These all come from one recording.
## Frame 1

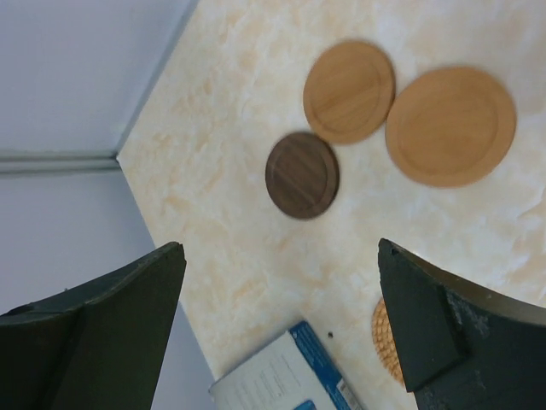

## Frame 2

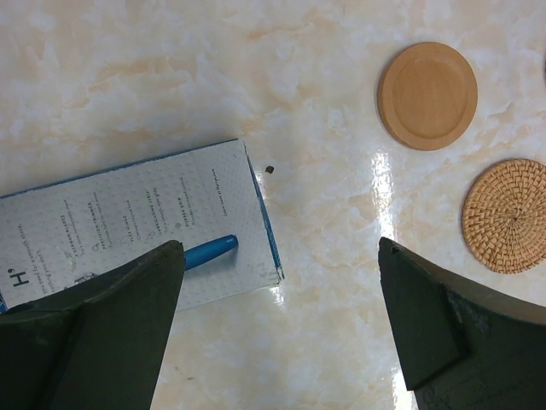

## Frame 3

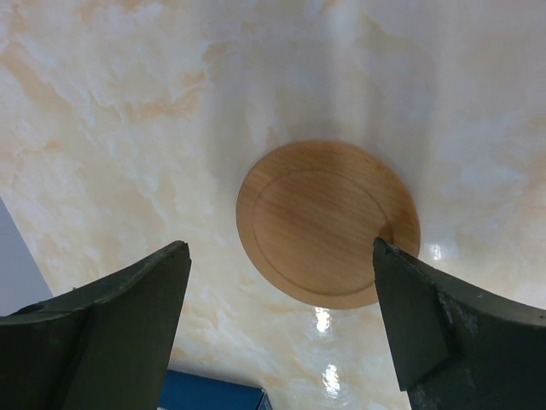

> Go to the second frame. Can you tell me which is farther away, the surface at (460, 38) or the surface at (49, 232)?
surface at (460, 38)
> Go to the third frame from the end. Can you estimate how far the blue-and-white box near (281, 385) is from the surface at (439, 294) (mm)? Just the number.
317
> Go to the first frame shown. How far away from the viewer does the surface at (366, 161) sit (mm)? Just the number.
299
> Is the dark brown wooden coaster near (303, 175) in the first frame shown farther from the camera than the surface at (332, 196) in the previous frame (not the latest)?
yes
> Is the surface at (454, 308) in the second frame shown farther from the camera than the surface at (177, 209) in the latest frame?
no
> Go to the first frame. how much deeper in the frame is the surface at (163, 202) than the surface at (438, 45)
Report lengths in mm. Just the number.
268
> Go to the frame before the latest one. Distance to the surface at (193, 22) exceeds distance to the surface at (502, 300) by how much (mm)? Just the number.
176
